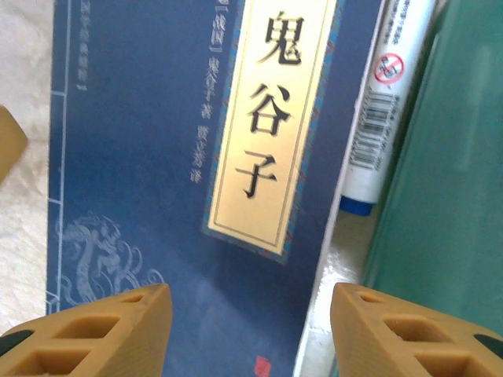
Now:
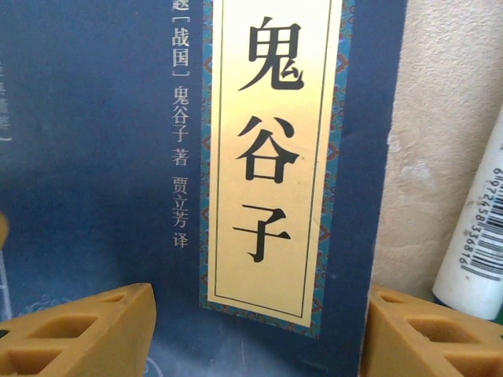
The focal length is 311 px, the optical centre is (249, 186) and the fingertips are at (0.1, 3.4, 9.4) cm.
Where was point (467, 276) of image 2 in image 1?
[351, 168]
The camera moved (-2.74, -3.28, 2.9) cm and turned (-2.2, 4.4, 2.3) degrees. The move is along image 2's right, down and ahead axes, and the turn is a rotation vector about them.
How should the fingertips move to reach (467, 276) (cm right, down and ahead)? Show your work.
Match in image 1: (351, 168)
Lens distortion: small
Without the rotation = (351, 168) rotated by (2.2, -4.4, -2.3) degrees = (324, 153)
Disparity in x = 324 - 467 = -143 px
Pixels from centre = 324 - 249 = 75 px
Depth = (focal length · move right - pixels from centre · move ahead) / disparity = (311 · (-2.74) - 75 · 2.9) / (-143) = (-852.14 - 217.5) / (-143) = -1069.64 / (-143) = 7.5 cm
Right of the camera = (x - centre x) · depth / focal length = (467 - 249) · 7.5 / 311 = 5.3 cm
Down from the camera = (y - centre y) · depth / focal length = (276 - 186) · 7.5 / 311 = 2.2 cm
Offset = (right, down, depth) - fingertips = (5.3, 2.2, 7.5) - (0.1, 3.4, 9.4) = (5.2, -1.2, -1.9) cm
If I closed now, would that point be between the fingertips? no
